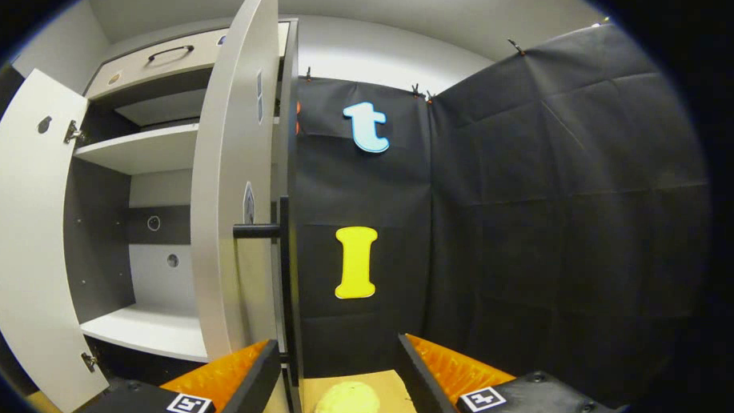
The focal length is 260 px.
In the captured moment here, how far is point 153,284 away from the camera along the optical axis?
46.6 cm

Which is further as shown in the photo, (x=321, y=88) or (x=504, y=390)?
(x=321, y=88)

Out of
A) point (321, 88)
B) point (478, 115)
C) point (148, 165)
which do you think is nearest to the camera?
point (148, 165)

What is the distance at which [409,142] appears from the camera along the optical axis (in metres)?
1.168

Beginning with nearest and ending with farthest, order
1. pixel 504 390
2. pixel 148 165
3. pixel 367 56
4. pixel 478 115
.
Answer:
pixel 504 390
pixel 148 165
pixel 478 115
pixel 367 56

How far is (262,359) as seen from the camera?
10.2 centimetres

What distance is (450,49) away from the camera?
151.9 cm

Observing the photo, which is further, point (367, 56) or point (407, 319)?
point (367, 56)

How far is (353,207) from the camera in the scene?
3.424 ft

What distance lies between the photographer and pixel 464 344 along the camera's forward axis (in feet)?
2.682

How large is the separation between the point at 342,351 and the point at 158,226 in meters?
0.924

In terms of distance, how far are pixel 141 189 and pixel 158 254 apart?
0.210 meters

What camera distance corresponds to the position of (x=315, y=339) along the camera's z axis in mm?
921

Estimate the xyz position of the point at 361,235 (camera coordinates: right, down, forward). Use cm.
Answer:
(-2.2, 13.5, 103.9)

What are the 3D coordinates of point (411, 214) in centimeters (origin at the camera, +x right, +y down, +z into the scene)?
(19.4, 4.0, 111.1)

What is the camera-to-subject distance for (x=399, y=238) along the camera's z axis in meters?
1.083

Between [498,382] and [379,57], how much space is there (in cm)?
163.8

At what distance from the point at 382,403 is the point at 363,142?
111.3 centimetres

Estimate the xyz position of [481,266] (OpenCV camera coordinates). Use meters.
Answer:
(0.425, 0.234, 0.848)

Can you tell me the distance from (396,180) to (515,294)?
71.3 centimetres

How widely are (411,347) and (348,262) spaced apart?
2.990 feet

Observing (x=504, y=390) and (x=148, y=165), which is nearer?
(x=504, y=390)

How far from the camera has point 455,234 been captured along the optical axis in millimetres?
997
